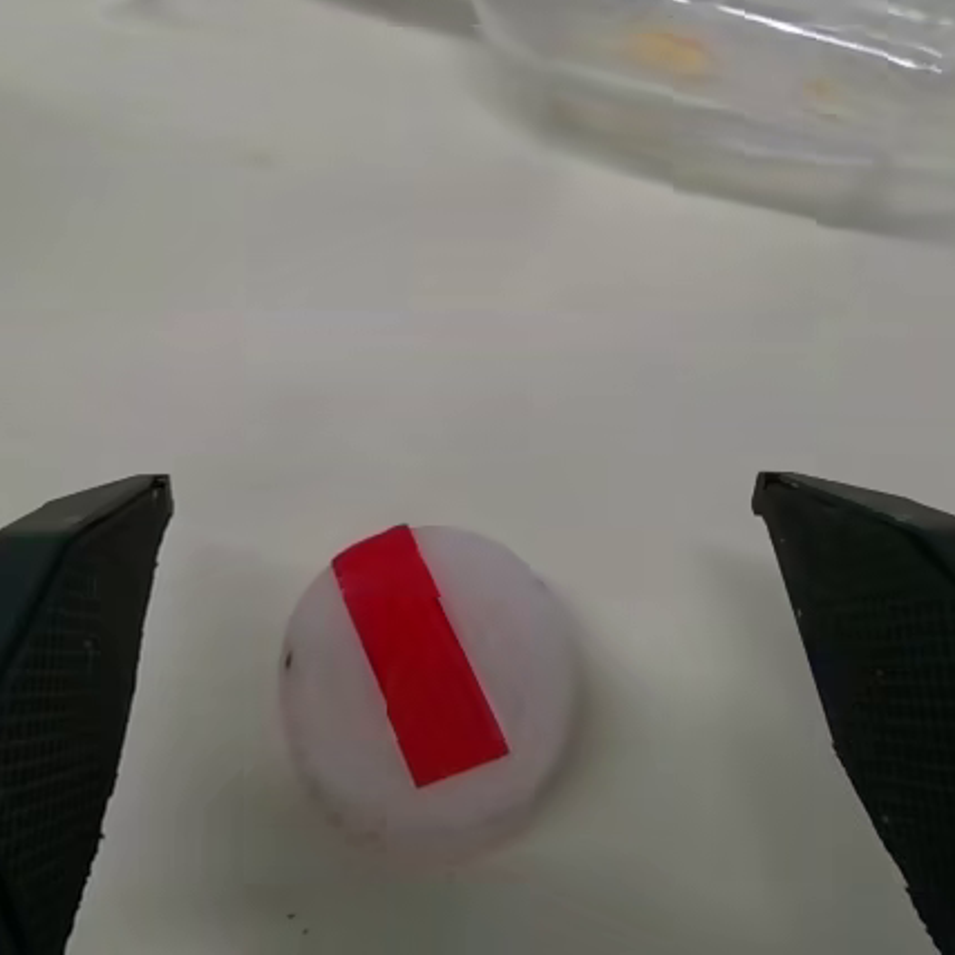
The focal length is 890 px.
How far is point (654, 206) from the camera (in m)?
0.185
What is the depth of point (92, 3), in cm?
21.6
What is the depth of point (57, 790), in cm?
6.9
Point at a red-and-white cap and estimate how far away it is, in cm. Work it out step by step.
Position in the image: (426, 687)
Edges: (428, 528), (428, 851)
Apparent size = 851 − 528 = 323 px
Physical size ≈ 3.5 cm
Distance = focal length × physical size ÷ apparent size = 890 × 3.5 ÷ 323 = 9.6 cm
